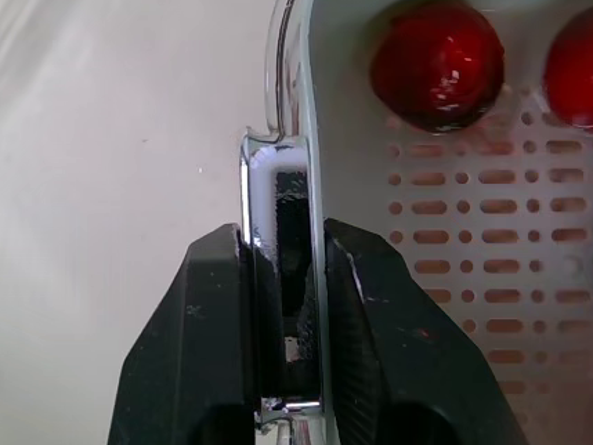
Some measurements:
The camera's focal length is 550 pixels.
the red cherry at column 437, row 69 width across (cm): 3
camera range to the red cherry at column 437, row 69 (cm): 12
